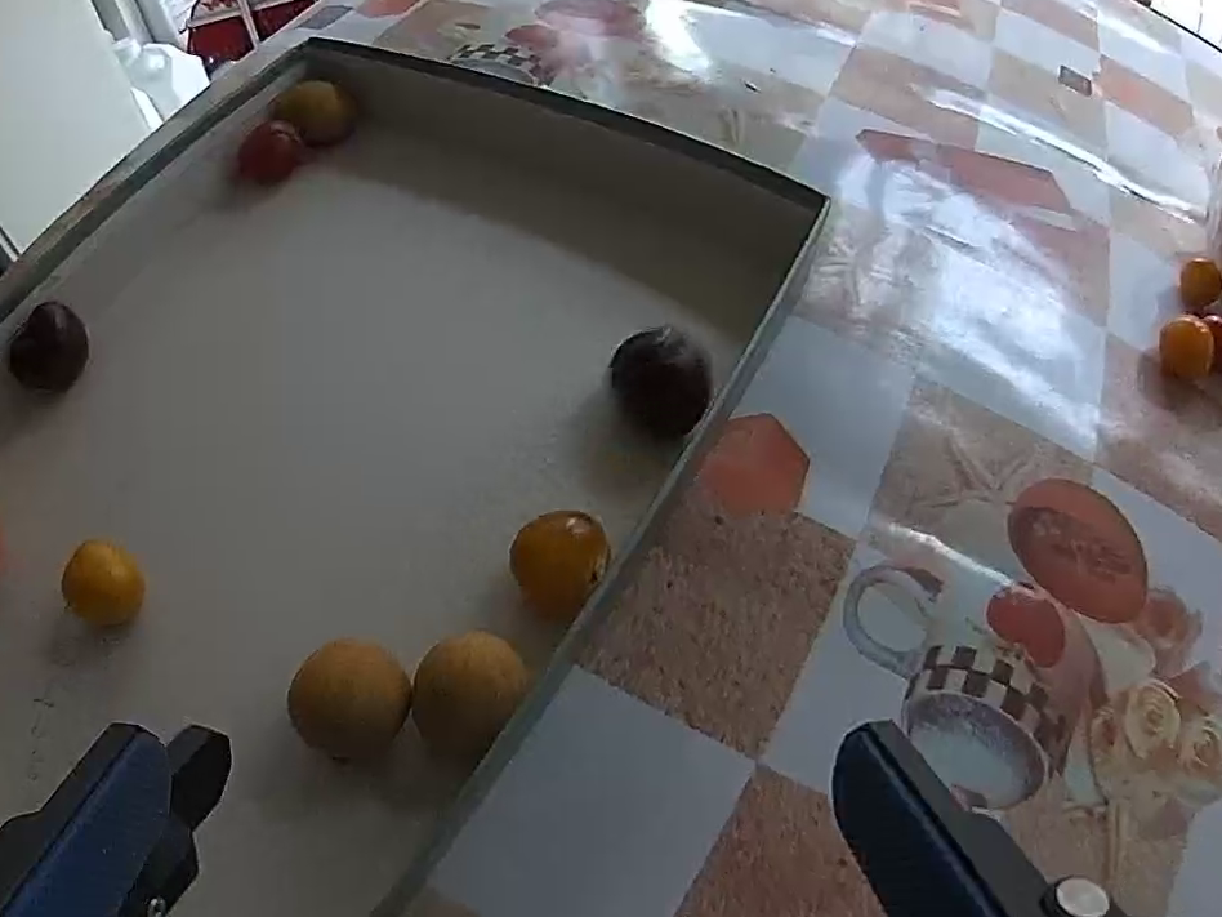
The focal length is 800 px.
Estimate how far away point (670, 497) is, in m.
0.175
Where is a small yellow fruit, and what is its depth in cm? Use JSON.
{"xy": [103, 581], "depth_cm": 18.3}
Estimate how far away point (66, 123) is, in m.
0.810
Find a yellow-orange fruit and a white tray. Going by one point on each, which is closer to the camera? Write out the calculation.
Yellow-orange fruit: pixel (556, 561), depth ≈ 17.7 cm
White tray: pixel (324, 348), depth ≈ 23.4 cm
Depths: 17.7 < 23.4
Answer: yellow-orange fruit
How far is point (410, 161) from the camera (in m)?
0.271
